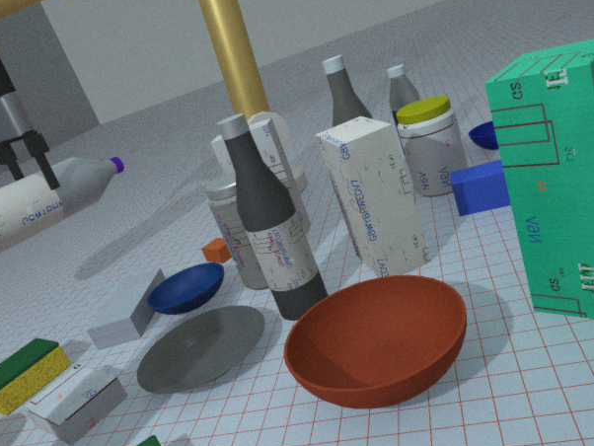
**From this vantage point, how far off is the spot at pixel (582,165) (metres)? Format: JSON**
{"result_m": 0.379}

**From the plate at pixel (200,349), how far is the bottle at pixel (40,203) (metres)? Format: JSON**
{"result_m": 0.403}

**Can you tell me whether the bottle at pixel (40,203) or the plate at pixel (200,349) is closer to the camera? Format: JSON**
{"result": "plate"}

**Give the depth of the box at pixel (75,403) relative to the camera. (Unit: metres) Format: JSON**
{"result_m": 0.540}

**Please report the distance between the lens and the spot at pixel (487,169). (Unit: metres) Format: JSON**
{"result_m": 0.679}

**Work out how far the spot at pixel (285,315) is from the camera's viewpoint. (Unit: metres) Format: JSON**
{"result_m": 0.600}

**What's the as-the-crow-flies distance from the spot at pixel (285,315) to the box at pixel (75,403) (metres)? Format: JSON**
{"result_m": 0.237}

